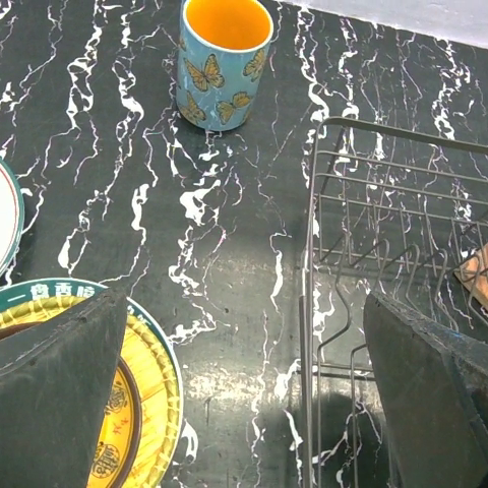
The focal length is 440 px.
To make the centring error on the dish rack at 406,216 worse, should the camera be rotated left or right?
left

Pulling the dish rack at 406,216 to centre it in the picture: is the trailing edge its left or right side?
right

